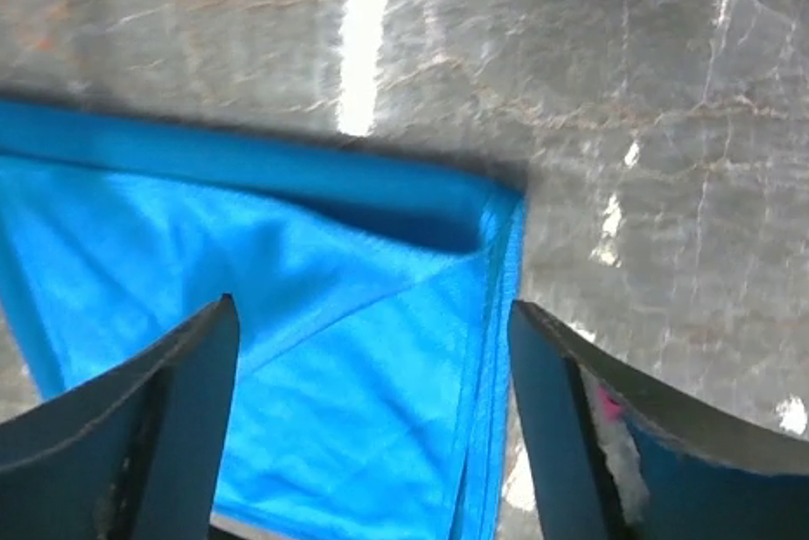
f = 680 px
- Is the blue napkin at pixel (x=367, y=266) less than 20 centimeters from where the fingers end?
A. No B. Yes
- B.
